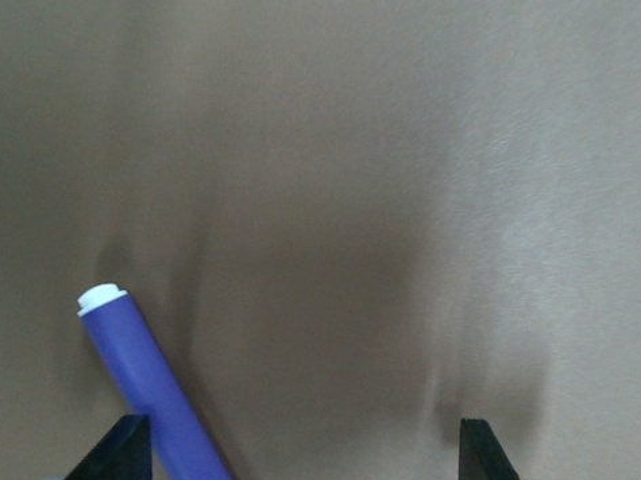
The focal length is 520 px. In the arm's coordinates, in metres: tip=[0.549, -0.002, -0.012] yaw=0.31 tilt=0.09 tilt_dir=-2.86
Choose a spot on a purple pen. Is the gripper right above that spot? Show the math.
Purple pen: at (130, 353)
Spot straight below the gripper: (307, 429)
Gap right in the picture ≈ -0.050 m
Gap up in the picture ≈ 0.028 m
Picture right, in the arm's axes = (cos(yaw), sin(yaw)) = (cos(0.31), sin(0.31)) = (0.952, 0.305)
Picture up, in the arm's axes = (-sin(yaw), cos(yaw)) = (-0.305, 0.952)
Move = gap right * picture right + gap up * picture up = -0.050 * (0.952, 0.305) + 0.028 * (-0.305, 0.952) = (-0.056, 0.011) m
Target = tip + move = (0.549, -0.002) + (-0.056, 0.011) = (0.493, 0.009) m
Distance to move = sqrt((-0.056)^2 + 0.011^2) = 0.057 m
Lined up (within 0.02 m)? 0.057 >= 0.02, so no
